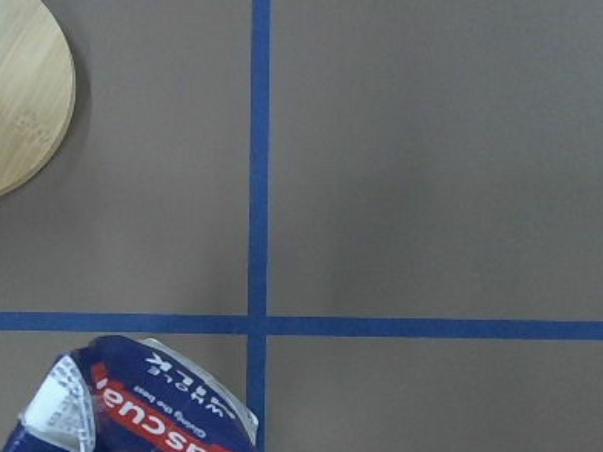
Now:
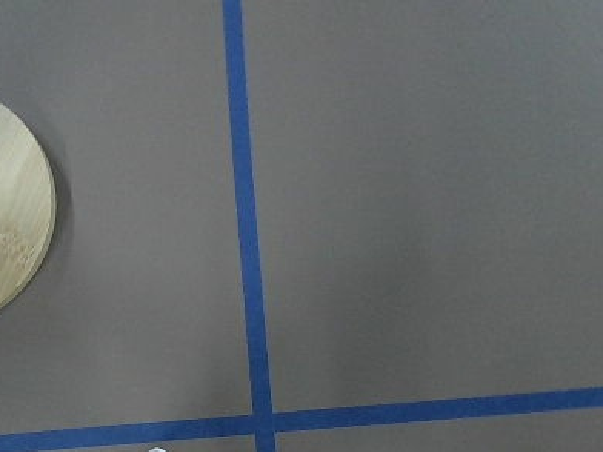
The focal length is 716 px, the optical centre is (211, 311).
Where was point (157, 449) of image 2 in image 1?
[152, 339]
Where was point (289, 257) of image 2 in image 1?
[297, 168]
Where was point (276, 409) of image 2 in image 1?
[269, 313]
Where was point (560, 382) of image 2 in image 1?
[544, 311]
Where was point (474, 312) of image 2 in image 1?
[469, 238]
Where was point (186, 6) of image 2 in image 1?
out of view
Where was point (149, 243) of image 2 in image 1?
[163, 142]
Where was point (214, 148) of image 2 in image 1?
[234, 56]
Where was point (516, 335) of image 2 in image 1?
[506, 263]
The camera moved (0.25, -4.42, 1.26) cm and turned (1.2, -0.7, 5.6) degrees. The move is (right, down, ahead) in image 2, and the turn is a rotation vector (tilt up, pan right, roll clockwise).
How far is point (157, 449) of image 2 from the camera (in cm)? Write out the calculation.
In image 1: (152, 339)
Lens distortion: small
Corrected for the turn = (152, 339) rotated by (-1.2, 0.7, -5.6) degrees = (164, 359)
Parallax in y = 359 - 449 = -90 px
Pixels from centre = 359 - 311 = 48 px
Depth = (focal length * move down - pixels from centre * move ahead) / parallax = (716 * (-4.42) - 48 * 1.26) / (-90) = (-3164.72 - 60.48) / (-90) = -3225.2 / (-90) = 35.8 cm
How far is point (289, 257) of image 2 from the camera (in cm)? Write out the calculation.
In image 1: (297, 168)
Lens distortion: small
Corrected for the turn = (297, 168) rotated by (-1.2, 0.7, -5.6) degrees = (292, 175)
Parallax in y = 175 - 257 = -82 px
Pixels from centre = 175 - 311 = -136 px
Depth = (focal length * move down - pixels from centre * move ahead) / parallax = (716 * (-4.42) - (-136) * 1.26) / (-82) = (-3164.72 - (-171.36)) / (-82) = -2993.36 / (-82) = 36.5 cm
